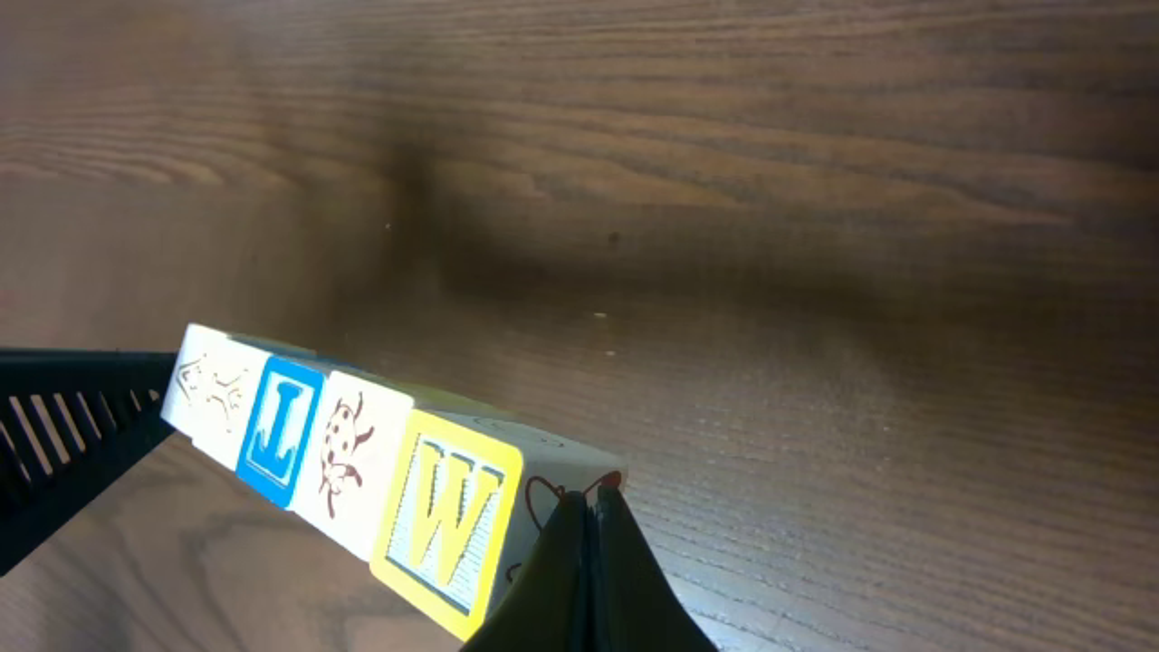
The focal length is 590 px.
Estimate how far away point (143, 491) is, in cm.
35.4
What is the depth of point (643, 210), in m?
0.258
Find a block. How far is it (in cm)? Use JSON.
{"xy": [359, 424], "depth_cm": 12.1}
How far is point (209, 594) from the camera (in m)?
0.314
